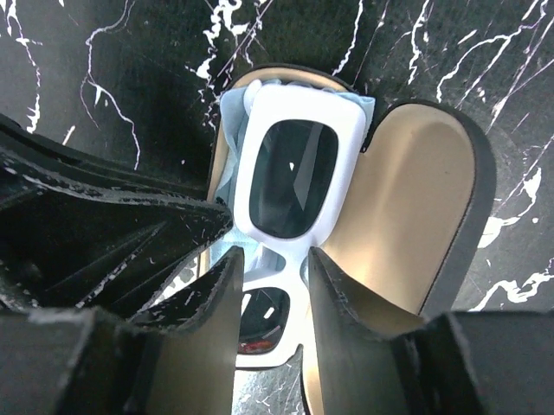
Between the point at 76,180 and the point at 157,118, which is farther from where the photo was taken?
the point at 157,118

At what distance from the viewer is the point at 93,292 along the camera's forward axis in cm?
10.7

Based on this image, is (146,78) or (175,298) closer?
(175,298)

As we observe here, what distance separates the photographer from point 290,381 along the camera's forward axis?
21.8cm

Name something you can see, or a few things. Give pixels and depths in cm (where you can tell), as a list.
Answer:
- sunglasses (295,173): 14.1 cm
- light-blue cloth (229,109): 12.8 cm
- black glasses case (484,173)

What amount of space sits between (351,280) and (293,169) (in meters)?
0.056

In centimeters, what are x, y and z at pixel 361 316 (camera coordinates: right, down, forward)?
(1.8, 2.4, 7.7)

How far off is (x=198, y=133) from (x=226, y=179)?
36 mm

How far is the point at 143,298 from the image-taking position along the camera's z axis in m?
0.126

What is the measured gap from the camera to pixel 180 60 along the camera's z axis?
0.149m

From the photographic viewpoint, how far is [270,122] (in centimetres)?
12.4

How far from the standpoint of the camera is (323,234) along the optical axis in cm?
14.6

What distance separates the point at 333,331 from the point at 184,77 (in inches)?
4.91

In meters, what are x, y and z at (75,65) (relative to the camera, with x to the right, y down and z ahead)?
(-0.093, -0.067, 0.153)

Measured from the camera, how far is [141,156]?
167 millimetres

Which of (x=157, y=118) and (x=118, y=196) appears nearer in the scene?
(x=118, y=196)

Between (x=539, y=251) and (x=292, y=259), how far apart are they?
0.128 m

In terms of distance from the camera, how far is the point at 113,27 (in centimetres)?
14.6
